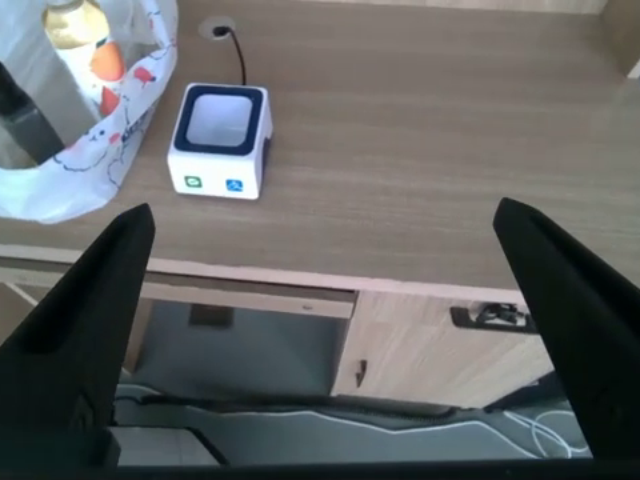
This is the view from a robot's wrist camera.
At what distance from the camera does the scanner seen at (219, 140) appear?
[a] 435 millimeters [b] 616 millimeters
a
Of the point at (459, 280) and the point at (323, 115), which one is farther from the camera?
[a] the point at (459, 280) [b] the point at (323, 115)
b
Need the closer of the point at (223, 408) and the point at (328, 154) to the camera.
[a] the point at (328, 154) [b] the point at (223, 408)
a
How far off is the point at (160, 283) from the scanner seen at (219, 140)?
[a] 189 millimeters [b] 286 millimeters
a
